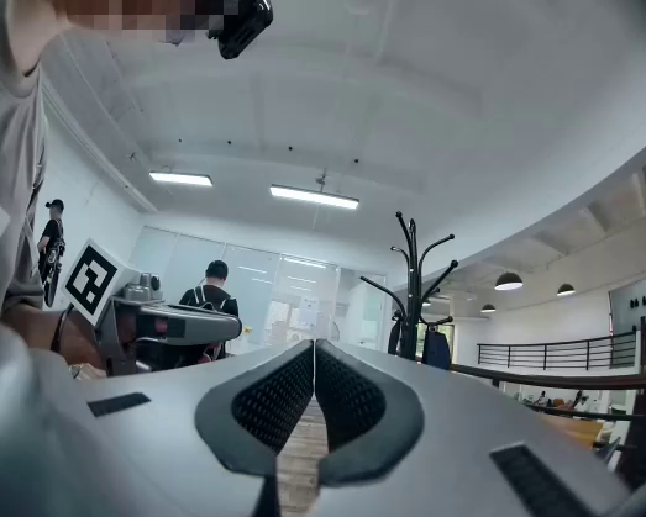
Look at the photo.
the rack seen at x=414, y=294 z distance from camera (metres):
0.61
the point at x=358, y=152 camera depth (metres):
2.60
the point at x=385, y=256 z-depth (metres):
3.59
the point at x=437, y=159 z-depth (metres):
2.36
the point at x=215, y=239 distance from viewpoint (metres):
3.38
